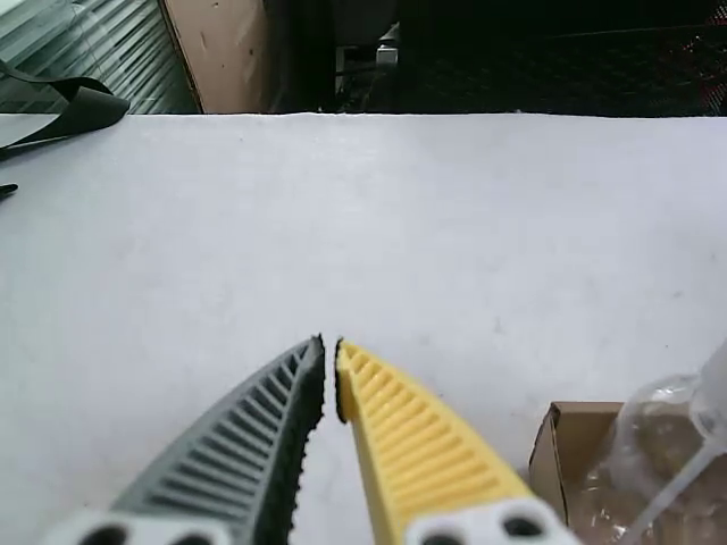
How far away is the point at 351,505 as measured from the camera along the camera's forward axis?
0.22 meters

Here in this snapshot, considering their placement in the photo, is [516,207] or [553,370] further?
[516,207]

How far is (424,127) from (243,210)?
0.16m

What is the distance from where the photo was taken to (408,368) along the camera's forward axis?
0.26m

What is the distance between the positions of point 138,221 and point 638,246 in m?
0.33

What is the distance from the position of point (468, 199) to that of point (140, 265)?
0.22 metres

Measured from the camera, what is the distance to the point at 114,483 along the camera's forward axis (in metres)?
0.24

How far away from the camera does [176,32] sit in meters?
0.96

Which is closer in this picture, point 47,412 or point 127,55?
point 47,412

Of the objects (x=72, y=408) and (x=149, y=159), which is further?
(x=149, y=159)

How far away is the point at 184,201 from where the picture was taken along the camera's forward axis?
38.5cm

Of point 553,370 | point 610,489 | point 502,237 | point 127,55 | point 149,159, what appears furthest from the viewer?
point 127,55

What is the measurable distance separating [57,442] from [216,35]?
104.5 centimetres

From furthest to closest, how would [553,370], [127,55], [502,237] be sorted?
1. [127,55]
2. [502,237]
3. [553,370]

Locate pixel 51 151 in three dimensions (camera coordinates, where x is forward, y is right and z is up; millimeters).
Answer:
(462, -277, 111)

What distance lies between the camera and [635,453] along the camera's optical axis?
147mm

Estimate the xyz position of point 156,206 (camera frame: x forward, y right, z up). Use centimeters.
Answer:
(38.5, -15.3, 5.2)

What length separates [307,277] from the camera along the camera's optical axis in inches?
12.36

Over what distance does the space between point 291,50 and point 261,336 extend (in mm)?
1277

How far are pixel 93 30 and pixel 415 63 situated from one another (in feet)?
2.20

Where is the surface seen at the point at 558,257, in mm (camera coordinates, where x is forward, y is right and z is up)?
(300, 115, 11)

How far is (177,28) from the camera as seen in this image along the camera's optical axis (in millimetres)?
961

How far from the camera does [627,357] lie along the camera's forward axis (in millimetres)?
249
